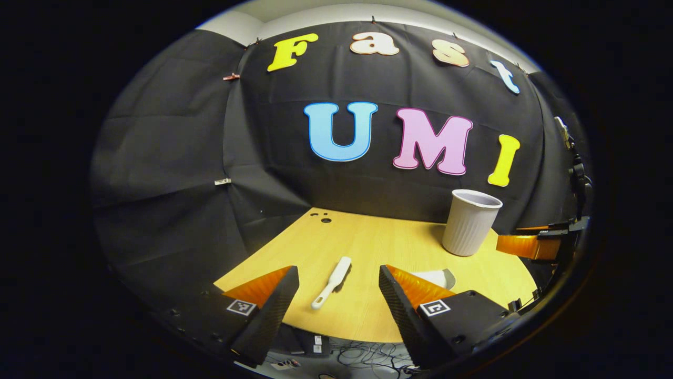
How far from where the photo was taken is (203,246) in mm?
643

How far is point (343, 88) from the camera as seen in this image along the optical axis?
0.586m

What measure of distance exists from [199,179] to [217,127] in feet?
1.079

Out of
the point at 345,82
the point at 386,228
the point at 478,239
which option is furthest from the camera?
the point at 386,228

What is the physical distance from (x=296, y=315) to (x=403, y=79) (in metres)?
0.968

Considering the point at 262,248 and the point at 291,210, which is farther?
the point at 291,210

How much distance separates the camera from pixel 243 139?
0.795 metres

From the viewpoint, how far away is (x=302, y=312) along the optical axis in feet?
1.015

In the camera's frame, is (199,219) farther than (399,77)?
Yes

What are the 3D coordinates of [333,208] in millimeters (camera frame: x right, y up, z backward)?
(-22, -91, -917)

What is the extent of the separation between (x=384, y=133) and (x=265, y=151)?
614 millimetres

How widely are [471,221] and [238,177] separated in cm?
108.6

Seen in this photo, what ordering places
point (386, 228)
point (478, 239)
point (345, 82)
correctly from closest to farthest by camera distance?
1. point (478, 239)
2. point (345, 82)
3. point (386, 228)

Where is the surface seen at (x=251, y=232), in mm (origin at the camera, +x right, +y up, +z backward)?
(-507, -260, -877)

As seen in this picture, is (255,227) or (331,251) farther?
(255,227)

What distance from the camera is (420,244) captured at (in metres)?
0.615

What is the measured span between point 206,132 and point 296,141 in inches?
19.73

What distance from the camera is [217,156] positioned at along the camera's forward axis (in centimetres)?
71.1

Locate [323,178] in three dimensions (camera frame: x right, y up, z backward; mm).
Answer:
(-71, 85, -816)

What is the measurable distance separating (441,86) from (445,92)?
0.036 m

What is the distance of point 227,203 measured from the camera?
0.797m

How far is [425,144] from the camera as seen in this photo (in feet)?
1.984

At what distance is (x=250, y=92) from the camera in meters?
0.685
